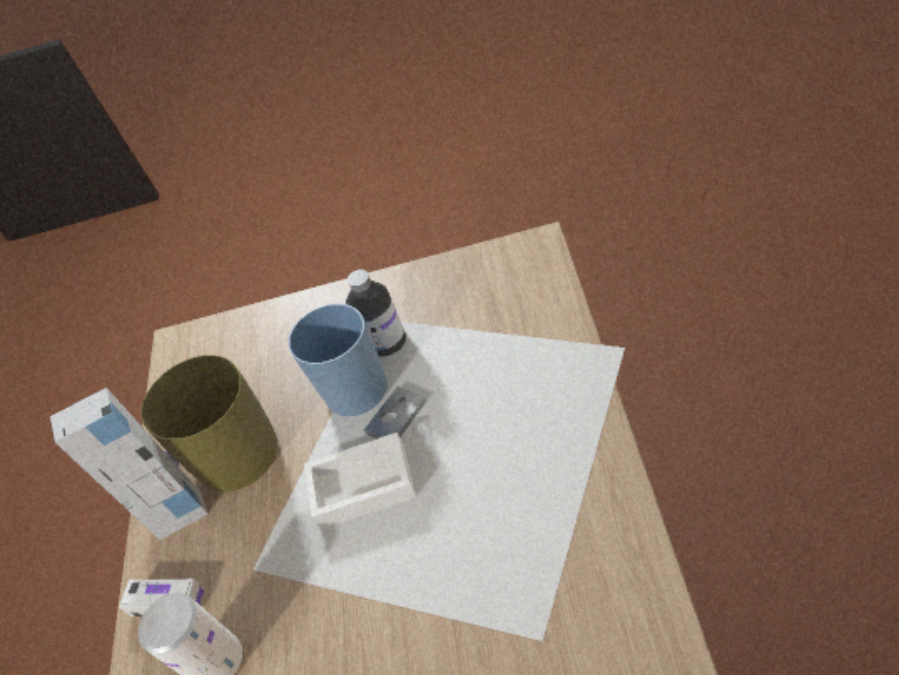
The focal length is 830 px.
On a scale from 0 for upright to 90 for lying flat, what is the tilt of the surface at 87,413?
around 89°

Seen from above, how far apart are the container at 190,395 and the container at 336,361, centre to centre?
around 7 inches

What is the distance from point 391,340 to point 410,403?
around 4 inches

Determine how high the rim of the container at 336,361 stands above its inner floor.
around 5 inches

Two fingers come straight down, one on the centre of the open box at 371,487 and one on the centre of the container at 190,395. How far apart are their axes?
around 8 inches

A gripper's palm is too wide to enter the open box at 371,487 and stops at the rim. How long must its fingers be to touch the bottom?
around 1 inch

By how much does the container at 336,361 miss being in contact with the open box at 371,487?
around 3 inches

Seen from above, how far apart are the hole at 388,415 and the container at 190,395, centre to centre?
around 9 inches

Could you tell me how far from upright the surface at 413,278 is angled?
around 90°

